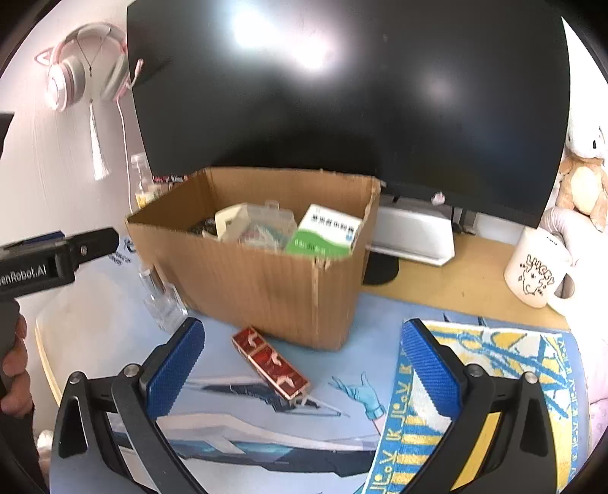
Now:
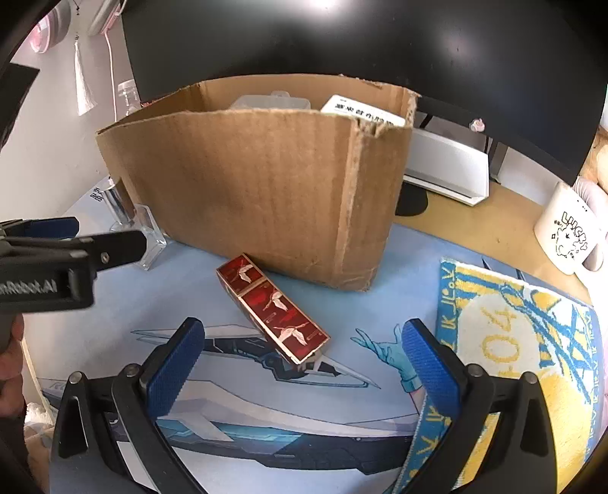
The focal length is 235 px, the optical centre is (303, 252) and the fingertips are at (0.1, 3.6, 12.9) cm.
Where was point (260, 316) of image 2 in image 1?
[263, 368]
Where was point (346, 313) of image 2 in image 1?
[324, 366]
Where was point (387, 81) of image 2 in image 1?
[359, 171]
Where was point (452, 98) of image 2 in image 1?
[418, 178]
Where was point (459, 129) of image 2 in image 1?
[423, 203]
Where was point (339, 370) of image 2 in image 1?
[320, 405]
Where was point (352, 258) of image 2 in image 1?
[323, 330]
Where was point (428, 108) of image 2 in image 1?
[395, 191]
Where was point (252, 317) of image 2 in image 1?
[258, 370]
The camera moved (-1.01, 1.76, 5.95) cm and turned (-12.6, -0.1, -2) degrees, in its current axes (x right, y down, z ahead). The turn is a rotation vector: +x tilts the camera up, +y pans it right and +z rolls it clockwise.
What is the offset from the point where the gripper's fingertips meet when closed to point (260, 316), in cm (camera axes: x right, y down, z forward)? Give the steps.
Same point in image 1: (263, 368)
Lens distortion: too large to triangulate
Estimated depth ≈ 11.3 cm
Right of the camera = (x - centre x) · depth / focal length = (260 - 303) · 11.3 / 235 = -2.1 cm
Down from the camera = (y - centre y) · depth / focal length = (316 - 252) · 11.3 / 235 = 3.1 cm
Offset = (right, down, depth) - fingertips = (-2.1, 3.1, 11.3) - (0.1, 3.6, 12.9) = (-2.2, -0.5, -1.6) cm
Between the fingers? maybe
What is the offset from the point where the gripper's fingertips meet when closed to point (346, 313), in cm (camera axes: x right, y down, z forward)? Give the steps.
Same point in image 1: (324, 366)
Lens distortion: small
Without the rotation = (324, 366) rotated by (12.6, 0.1, 2) degrees = (320, 308)
Parallax in x = 320 - 346 = -26 px
Pixels from centre = 320 - 303 = 17 px
Depth = (focal length · move right - pixels from centre · move ahead) / parallax = (235 · (-1.01) - 17 · 5.95) / (-26) = (-237.35 - 101.15) / (-26) = -338.5 / (-26) = 13.0 cm
Right of the camera ≈ 2.5 cm
Down from the camera ≈ 3.5 cm
Offset = (right, down, depth) - fingertips = (2.5, 3.5, 13.0) - (0.1, 3.6, 12.9) = (2.4, -0.1, 0.1) cm
Between the fingers? maybe
